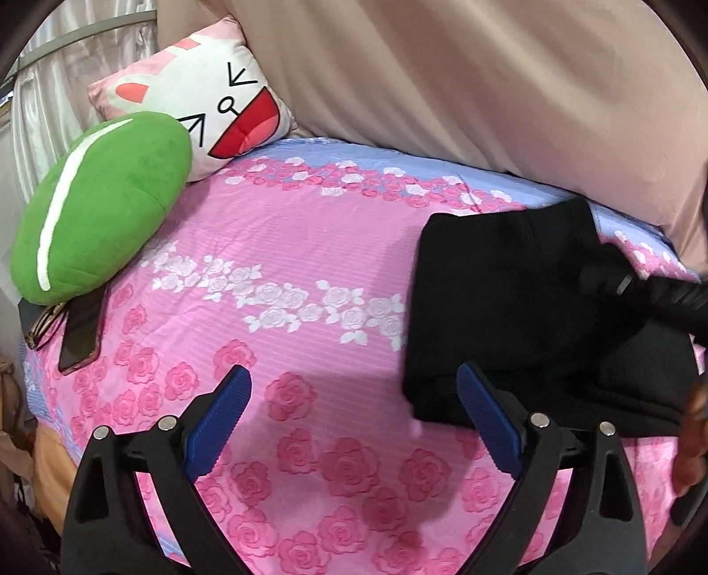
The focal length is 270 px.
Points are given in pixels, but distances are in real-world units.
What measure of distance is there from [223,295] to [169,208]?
0.169 m

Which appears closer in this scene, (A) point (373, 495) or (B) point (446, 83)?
(A) point (373, 495)

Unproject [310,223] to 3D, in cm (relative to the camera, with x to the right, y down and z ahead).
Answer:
(-5.3, -8.1, 33.1)

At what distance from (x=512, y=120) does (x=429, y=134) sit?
0.544 ft

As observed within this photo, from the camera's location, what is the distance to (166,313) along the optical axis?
22.8cm

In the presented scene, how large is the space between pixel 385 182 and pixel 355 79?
22.0cm

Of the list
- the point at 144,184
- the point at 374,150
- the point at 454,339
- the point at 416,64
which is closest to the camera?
the point at 454,339

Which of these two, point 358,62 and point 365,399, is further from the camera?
point 358,62

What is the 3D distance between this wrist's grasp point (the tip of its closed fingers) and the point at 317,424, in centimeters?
7.4

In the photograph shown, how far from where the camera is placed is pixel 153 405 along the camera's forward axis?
0.163 meters

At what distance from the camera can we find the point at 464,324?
7.82 inches

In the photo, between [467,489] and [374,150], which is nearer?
[467,489]

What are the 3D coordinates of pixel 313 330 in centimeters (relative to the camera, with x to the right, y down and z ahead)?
(-3.3, 3.5, 22.4)

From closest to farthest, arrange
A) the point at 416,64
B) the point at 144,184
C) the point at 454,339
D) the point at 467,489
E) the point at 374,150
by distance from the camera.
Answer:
the point at 467,489
the point at 454,339
the point at 144,184
the point at 416,64
the point at 374,150

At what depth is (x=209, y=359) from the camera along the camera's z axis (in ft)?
0.653

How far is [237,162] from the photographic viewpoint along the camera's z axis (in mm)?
505

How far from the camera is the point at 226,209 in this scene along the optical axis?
0.364m

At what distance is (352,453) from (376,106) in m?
0.534

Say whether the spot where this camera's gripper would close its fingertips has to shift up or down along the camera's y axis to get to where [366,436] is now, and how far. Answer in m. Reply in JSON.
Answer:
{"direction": "down", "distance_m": 0.064}

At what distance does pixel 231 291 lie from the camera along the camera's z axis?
251 millimetres

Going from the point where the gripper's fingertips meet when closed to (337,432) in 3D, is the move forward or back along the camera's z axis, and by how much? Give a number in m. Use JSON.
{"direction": "forward", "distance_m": 0.035}

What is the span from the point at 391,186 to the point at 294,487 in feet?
1.333

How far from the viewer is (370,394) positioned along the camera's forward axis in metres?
0.185

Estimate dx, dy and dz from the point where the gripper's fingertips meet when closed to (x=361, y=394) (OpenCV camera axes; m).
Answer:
(0.006, 0.041, 0.055)

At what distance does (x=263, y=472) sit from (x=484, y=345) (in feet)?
0.589

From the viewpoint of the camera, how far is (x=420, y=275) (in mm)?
247

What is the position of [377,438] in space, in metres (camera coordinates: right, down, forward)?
(0.016, 0.100, 0.163)
